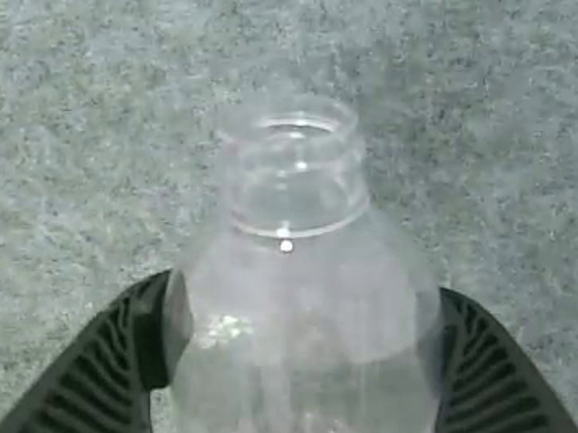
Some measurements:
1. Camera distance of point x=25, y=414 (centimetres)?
Roughly 10.0 centimeters from the viewpoint.
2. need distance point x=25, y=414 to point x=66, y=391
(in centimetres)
0.7 centimeters
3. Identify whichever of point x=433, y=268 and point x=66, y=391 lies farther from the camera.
The farther one is point x=433, y=268.
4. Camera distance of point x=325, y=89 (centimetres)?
The camera is 25.2 centimeters from point x=325, y=89.
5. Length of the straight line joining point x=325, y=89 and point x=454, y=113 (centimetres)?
About 4.5 centimeters.
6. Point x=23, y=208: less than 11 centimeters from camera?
no
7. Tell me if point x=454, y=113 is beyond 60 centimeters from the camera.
no
